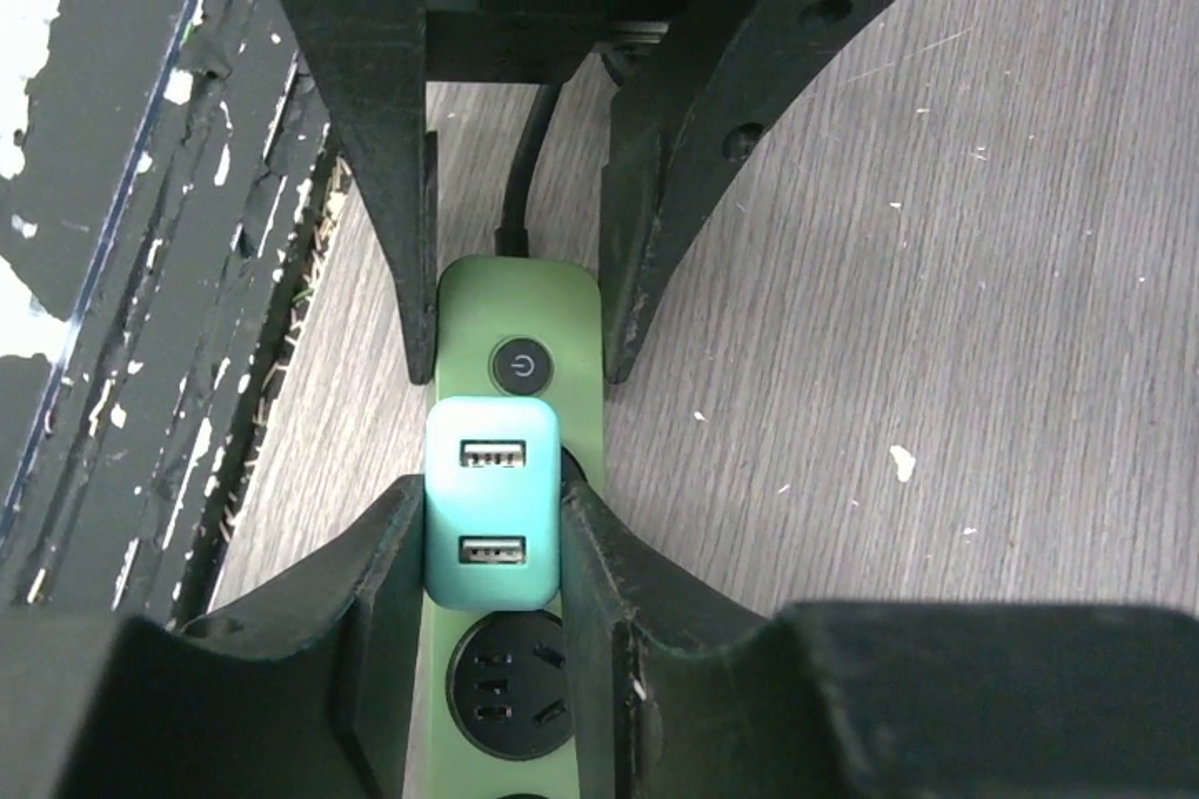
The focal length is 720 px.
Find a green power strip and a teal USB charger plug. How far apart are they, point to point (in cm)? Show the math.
Green power strip: at (520, 307), depth ≈ 19.2 cm
Teal USB charger plug: at (490, 433), depth ≈ 13.5 cm
Gap in the image plane ≈ 3.2 cm
Depth gap = 19.2 - 13.5 = 5.7 cm
Total distance = √(gap in the image plane² + depth gap²) = √(3.2² + 5.7²) = 6.5 cm
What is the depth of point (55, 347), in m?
0.228
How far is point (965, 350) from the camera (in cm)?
22.1
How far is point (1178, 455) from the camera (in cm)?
21.4
